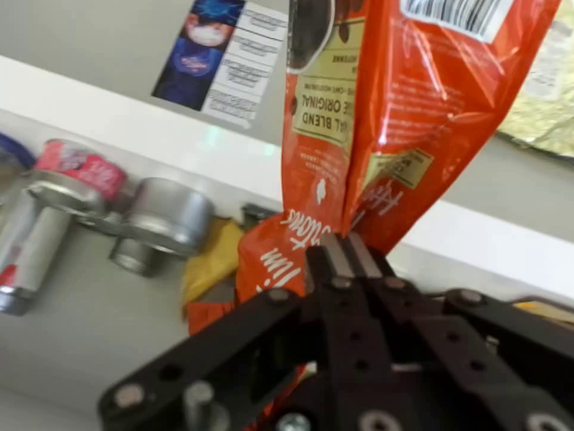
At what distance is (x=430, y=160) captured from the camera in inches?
6.11

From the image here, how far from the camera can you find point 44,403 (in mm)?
428

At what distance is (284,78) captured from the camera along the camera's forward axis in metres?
0.577

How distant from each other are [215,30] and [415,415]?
0.601 meters

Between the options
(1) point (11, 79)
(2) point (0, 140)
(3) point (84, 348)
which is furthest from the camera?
(3) point (84, 348)

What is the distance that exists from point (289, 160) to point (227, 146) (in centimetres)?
14.0

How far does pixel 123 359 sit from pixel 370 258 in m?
0.381

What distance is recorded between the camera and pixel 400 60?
0.439 ft

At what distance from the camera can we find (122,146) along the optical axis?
30.6cm

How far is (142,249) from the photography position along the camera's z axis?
44.0 cm

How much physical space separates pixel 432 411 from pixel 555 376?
0.135 ft

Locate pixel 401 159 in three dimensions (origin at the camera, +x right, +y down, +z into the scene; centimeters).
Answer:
(4.0, -2.0, 15.6)

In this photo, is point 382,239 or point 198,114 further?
point 198,114

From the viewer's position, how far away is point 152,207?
0.333 m

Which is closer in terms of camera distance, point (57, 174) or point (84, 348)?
point (57, 174)

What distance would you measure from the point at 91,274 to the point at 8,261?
0.088 m

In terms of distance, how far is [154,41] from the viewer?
578mm

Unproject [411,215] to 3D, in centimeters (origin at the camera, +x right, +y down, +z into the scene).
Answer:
(4.6, 0.0, 16.5)

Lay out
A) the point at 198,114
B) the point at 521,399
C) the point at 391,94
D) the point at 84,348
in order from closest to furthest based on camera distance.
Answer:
the point at 521,399
the point at 391,94
the point at 84,348
the point at 198,114

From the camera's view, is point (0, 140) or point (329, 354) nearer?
point (329, 354)

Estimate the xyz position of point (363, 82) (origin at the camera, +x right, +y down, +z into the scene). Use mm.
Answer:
(24, -41, 139)

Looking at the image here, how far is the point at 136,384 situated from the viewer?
0.085 meters

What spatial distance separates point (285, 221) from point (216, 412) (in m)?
0.123
